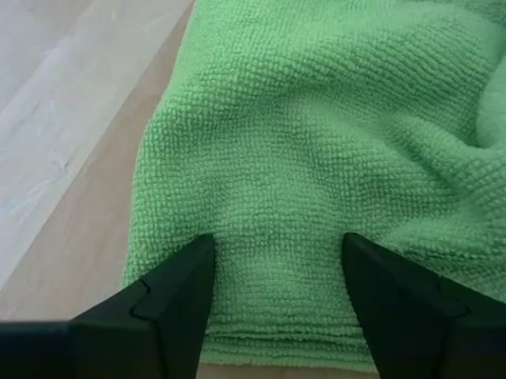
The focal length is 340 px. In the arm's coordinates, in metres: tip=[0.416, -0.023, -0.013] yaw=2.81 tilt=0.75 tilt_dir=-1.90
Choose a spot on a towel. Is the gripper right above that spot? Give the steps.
Towel: pixel (351, 147)
Spot straight below the gripper: (279, 252)
Gap right in the picture ~ 0.022 m
Gap up in the picture ~ 0.030 m
Picture right, in the arm's axes = (cos(yaw), sin(yaw)) = (cos(2.81), sin(2.81)) = (-0.946, 0.326)
Picture up, in the arm's axes = (-sin(yaw), cos(yaw)) = (-0.326, -0.946)
Move = gap right * picture right + gap up * picture up = 0.022 * (-0.946, 0.326) + 0.030 * (-0.326, -0.946) = (-0.031, -0.021) m
Goal = tip + move = (0.416, -0.023) + (-0.031, -0.021) = (0.385, -0.044) m
Length of the move = sqrt((-0.031)**2 + (-0.021)**2) = 0.037 m
Lined up (within 0.02 m)? 0.037 >= 0.02, so no
